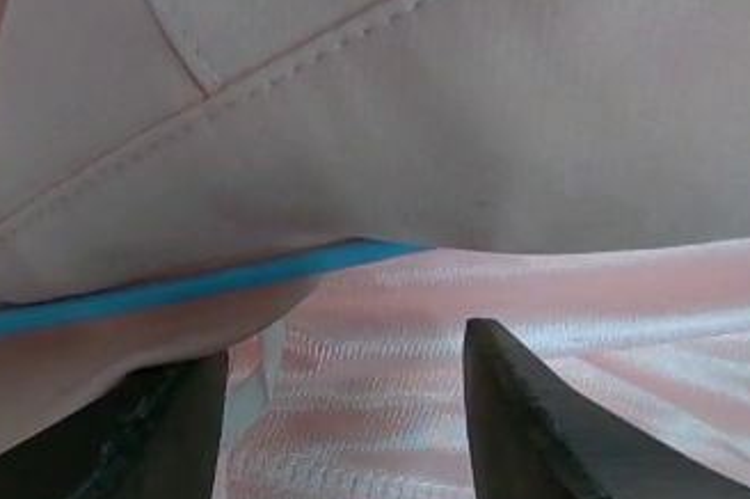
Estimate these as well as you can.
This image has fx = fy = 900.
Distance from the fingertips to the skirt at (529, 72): 3 in.
